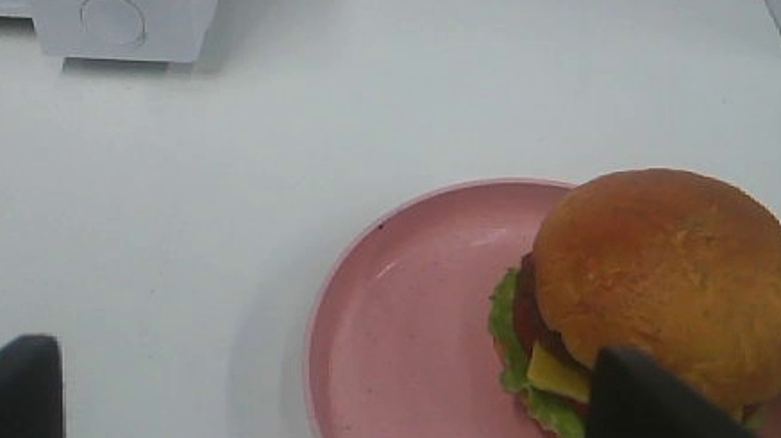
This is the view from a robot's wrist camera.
I want to know how far the burger at pixel (674,277) is from the camera.
1: 54.6 cm 2: 30.9 cm
-> 2
Am I, at my fingertips, closer than 61 cm to the pink plate at pixel (415,367)?
1: No 2: Yes
-> 2
how much left or right till im lined up with the burger at pixel (674,277)
1: right 12.0 cm 2: left 12.0 cm
-> 1
